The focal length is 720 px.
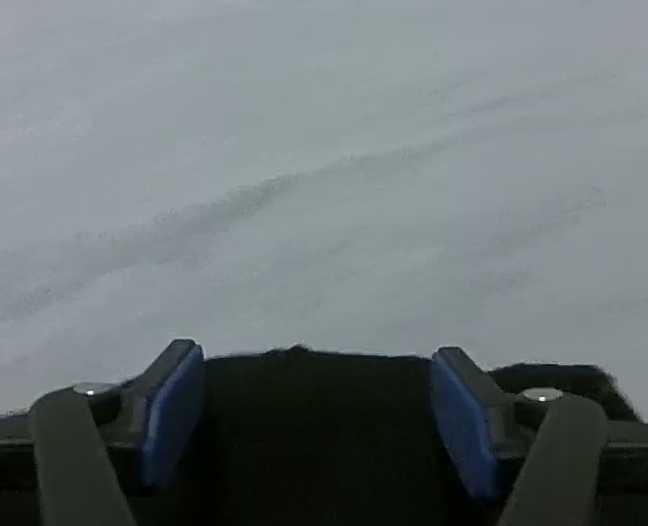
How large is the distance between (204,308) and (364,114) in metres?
0.138

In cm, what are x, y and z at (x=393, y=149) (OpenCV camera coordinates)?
(2.8, -4.6, 29.2)

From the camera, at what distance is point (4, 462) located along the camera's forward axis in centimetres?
8.4

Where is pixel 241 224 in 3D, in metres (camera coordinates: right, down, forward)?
(-0.030, -0.014, 0.256)

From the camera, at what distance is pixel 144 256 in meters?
0.246

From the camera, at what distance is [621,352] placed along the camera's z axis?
0.191 meters

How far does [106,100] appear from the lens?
0.356 m

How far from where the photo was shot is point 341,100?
33.2cm

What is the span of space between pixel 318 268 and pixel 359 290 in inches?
0.69

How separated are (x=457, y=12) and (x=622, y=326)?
281 mm

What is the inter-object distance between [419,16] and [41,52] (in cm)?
24.2

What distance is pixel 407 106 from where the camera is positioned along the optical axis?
12.66 inches

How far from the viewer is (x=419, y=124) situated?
0.307 m

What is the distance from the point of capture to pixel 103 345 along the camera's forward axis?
8.28 inches

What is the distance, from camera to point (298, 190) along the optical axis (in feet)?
0.896

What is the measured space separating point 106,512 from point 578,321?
0.542 ft

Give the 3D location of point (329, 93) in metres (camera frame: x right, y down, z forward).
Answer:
(0.003, -0.081, 0.338)

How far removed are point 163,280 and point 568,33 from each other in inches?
11.08
